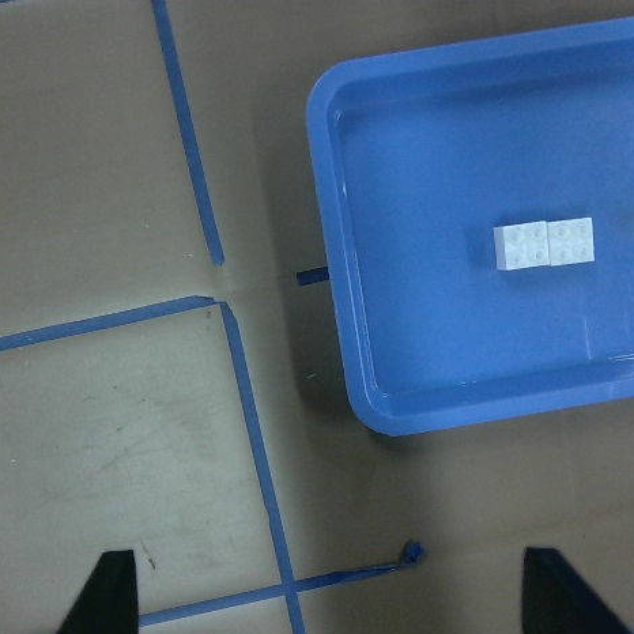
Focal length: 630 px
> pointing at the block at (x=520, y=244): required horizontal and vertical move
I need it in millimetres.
157 to the right, then 85 up
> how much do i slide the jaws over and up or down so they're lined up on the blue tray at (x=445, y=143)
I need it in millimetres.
105 to the right, then 159 up
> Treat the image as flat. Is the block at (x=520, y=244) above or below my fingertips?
above
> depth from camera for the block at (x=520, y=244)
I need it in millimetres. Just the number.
459
